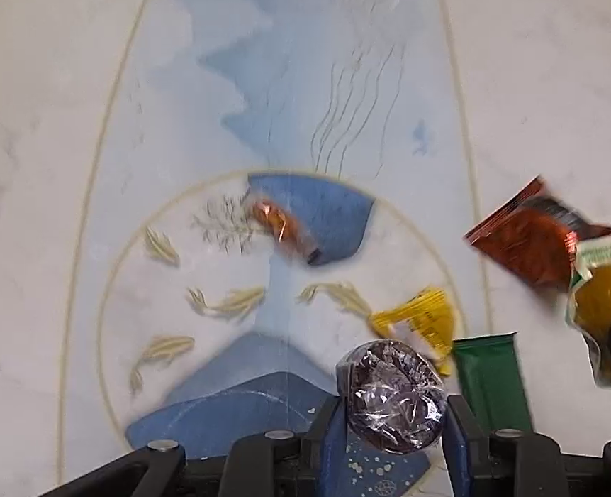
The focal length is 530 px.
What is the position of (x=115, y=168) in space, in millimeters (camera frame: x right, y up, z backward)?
(-140, 59, -368)

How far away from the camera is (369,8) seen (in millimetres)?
476

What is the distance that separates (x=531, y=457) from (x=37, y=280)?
1.082ft

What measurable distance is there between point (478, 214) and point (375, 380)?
0.296 metres

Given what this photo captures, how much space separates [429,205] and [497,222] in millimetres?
53

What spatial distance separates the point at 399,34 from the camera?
0.468m

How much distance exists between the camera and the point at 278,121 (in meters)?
0.405

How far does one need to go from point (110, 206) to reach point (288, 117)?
15.2 centimetres

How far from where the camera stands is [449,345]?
0.328 metres

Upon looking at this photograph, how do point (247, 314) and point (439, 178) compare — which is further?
point (439, 178)

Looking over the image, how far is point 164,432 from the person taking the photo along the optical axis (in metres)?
0.305

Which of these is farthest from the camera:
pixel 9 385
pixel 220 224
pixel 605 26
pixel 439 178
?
pixel 605 26

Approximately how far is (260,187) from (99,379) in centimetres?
17.3

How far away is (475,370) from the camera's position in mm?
341

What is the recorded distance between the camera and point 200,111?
0.398 m

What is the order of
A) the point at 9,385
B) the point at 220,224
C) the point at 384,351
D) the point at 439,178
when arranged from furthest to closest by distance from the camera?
the point at 439,178 > the point at 220,224 > the point at 9,385 > the point at 384,351

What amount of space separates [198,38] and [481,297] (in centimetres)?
31.6

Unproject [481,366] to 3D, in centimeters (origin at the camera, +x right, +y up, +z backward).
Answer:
(11.9, -8.0, -34.1)

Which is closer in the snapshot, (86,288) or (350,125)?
(86,288)

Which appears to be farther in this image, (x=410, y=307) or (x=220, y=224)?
(x=220, y=224)

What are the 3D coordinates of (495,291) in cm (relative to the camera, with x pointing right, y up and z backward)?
(14.1, -3.1, -37.7)

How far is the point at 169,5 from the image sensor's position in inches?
17.26

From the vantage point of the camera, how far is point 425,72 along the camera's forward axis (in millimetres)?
453
